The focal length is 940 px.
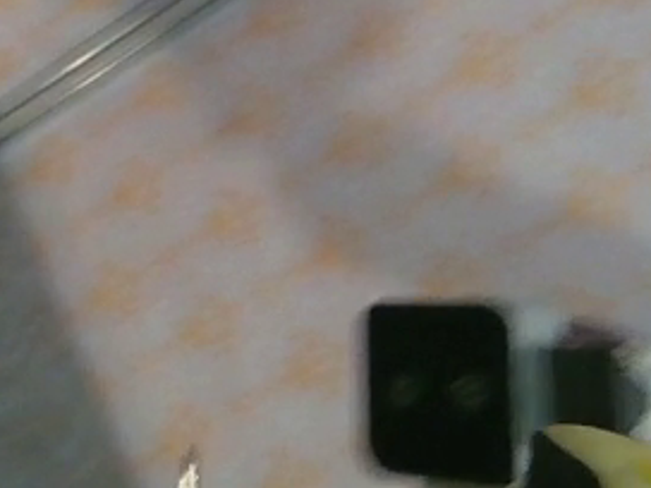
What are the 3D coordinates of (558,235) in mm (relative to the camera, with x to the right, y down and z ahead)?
(172, -9, 749)

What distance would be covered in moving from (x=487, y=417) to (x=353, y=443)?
539 millimetres

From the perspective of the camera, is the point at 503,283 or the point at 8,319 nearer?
the point at 8,319

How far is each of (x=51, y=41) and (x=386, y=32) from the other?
29.9 centimetres

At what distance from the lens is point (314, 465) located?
2.461 feet

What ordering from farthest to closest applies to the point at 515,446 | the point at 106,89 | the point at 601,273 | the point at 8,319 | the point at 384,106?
the point at 106,89 → the point at 384,106 → the point at 601,273 → the point at 8,319 → the point at 515,446

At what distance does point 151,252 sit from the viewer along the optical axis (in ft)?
2.68

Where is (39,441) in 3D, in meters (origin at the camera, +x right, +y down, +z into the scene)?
(-0.187, 0.129, 0.610)

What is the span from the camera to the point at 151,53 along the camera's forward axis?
0.85 meters

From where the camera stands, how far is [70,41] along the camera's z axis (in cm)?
83.2

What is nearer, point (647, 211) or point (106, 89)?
point (647, 211)

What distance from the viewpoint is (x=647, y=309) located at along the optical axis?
72.6 centimetres

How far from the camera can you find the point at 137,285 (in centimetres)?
81.3

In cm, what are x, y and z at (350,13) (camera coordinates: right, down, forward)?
(2.2, -20.2, 82.2)

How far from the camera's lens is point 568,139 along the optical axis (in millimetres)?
763

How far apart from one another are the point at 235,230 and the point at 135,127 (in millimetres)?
141

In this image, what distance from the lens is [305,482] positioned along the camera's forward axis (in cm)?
74.9

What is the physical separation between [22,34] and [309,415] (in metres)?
0.40

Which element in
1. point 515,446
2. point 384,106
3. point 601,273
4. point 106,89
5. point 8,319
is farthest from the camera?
point 106,89

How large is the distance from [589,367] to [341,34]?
637mm

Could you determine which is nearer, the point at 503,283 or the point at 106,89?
the point at 503,283

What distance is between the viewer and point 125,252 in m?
0.82

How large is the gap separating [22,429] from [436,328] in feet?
1.44
